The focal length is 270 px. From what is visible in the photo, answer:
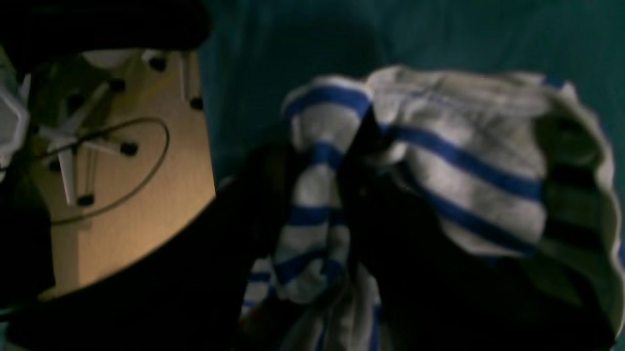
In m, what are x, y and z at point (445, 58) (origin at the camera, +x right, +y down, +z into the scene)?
(0.079, -0.070, 0.159)

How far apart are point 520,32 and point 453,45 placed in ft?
0.110

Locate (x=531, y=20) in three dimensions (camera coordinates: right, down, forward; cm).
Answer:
(12.1, -8.6, 14.6)

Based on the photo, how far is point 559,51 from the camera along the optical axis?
141mm

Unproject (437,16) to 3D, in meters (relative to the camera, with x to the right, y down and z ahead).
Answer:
(0.076, -0.097, 0.162)

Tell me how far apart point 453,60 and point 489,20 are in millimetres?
29

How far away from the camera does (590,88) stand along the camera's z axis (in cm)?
13.6

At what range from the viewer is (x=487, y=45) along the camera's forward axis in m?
0.152

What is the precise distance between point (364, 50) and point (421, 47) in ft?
0.114

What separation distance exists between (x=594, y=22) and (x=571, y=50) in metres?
0.018

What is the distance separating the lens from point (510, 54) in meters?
0.148

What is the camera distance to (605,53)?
134mm

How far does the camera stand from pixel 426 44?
16.3 cm

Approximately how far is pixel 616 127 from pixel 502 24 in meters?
0.079

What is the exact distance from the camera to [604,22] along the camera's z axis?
13.5cm

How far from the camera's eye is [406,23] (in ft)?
0.549

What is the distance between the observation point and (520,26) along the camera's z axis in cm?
14.7

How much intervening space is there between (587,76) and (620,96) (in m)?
0.018
